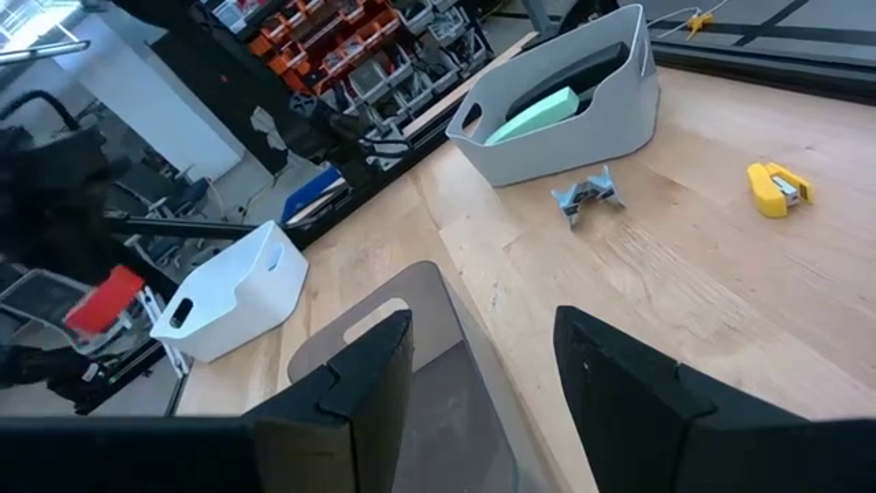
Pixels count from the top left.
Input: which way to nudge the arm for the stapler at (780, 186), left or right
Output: right
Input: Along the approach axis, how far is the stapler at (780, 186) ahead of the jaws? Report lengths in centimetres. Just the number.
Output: 17.5
